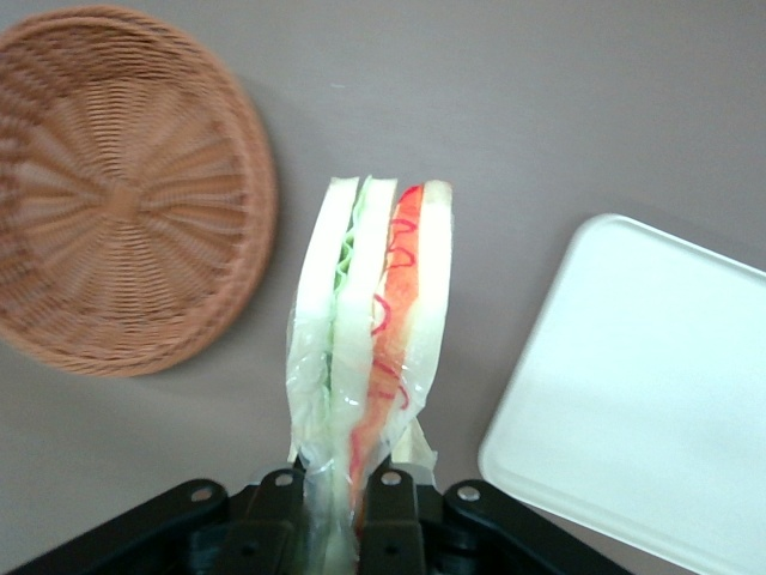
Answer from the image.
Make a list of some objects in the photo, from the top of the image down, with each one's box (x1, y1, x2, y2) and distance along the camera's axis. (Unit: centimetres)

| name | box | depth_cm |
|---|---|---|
| brown wicker basket | [0, 6, 276, 376] | 40.8 |
| white plastic tray | [480, 216, 766, 575] | 40.8 |

